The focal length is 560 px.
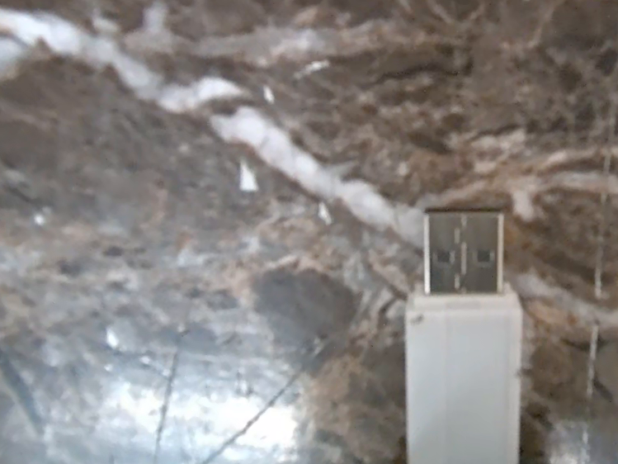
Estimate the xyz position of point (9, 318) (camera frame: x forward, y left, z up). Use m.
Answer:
(0.107, 0.045, -0.012)

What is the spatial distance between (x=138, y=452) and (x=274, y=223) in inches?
1.79

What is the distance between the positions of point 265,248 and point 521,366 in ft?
0.15

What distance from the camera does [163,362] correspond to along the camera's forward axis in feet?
0.34

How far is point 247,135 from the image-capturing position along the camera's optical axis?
9.0cm

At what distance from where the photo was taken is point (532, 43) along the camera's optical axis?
0.250 ft

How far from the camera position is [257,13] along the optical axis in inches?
3.35

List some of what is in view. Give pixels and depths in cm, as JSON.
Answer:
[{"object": "bare plug", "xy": [461, 254], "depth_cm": 8.6}, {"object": "drive", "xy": [461, 378], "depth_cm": 8.6}]

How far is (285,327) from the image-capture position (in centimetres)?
9.7

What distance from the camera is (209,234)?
9.6cm

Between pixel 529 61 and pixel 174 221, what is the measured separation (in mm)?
60

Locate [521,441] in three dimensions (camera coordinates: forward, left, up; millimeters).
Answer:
(93, -37, -34)

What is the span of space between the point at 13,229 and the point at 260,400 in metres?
0.05

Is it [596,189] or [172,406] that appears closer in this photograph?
[596,189]

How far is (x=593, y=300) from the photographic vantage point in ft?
0.27

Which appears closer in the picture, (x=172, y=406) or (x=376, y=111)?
(x=376, y=111)

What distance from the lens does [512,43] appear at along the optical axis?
7.7cm
